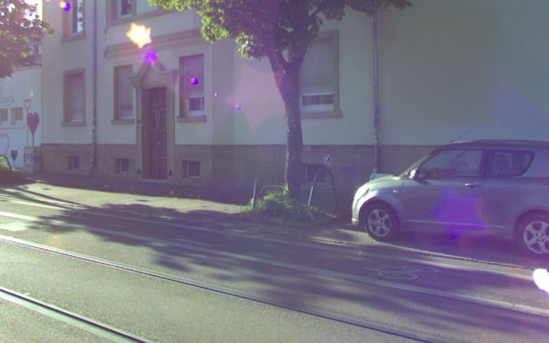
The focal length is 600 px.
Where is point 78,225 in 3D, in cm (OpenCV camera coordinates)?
(-375, 98, 1172)

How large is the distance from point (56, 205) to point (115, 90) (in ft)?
17.7

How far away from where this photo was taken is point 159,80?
1817 centimetres

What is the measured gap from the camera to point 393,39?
1313 cm

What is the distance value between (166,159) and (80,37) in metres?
6.94

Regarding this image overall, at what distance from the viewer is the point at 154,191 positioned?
57.8 ft

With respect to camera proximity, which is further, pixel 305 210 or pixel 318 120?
pixel 318 120

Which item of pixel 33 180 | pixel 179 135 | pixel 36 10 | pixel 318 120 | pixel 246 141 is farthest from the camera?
pixel 33 180

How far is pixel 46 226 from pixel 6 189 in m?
10.4

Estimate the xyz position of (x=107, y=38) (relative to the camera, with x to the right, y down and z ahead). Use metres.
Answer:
(-5.53, -4.29, 19.81)

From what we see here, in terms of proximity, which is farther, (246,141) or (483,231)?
(246,141)

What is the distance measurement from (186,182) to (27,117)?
1056 centimetres

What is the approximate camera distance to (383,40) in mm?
13288

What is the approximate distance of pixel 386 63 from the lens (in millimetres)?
13245

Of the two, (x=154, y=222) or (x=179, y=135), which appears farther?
(x=179, y=135)

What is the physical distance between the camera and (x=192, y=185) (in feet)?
56.9

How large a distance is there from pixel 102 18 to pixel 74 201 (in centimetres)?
743

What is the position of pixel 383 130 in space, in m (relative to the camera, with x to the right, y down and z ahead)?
(2.42, -0.90, 13.41)

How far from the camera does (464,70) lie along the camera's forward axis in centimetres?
1225

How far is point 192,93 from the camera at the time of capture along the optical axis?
692 inches

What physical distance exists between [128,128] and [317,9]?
9385 mm

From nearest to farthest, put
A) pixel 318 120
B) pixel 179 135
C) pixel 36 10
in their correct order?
pixel 318 120, pixel 179 135, pixel 36 10

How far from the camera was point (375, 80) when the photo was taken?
1331 cm
